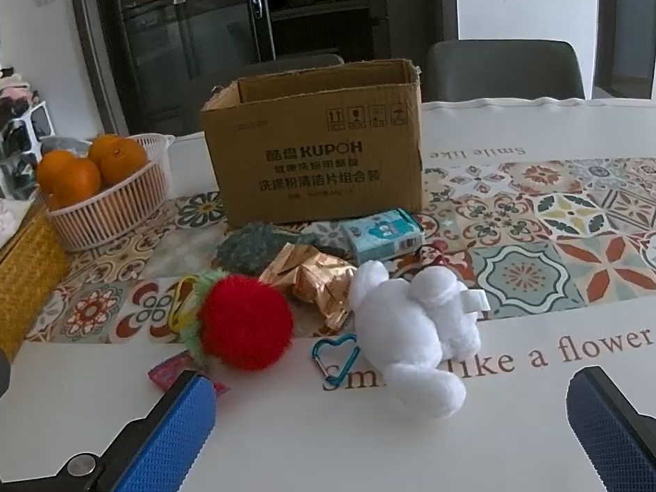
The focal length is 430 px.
### The white plush animal is fixed. To meet it, should the open cardboard box seen at (314, 149) go farther from the camera or closer to the camera? Reply with one of those two words.
closer

### i want the white plush animal seen at (419, 337) where the fuzzy red plush strawberry seen at (244, 322) is. how far left/right, up/down and forward/back in camera terms? A rough figure will do.
left: 12 cm, up: 1 cm, forward: 1 cm

### Is the teal tissue pack narrow enough relative to a 3 cm gripper opening? Yes or no?
no

### To get to the blue heart-shaped carabiner, does the green knitted toy need to travel up or down in the frame?
down

### quick one: in the image, would the teal tissue pack go down or up to get to the fuzzy red plush strawberry seen at (244, 322)?
down

### To reach the teal tissue pack, which way would the green knitted toy need to slide across the image, right or left?
right

### Along the camera's depth axis, is the white plush animal farther or closer than the teal tissue pack?
closer

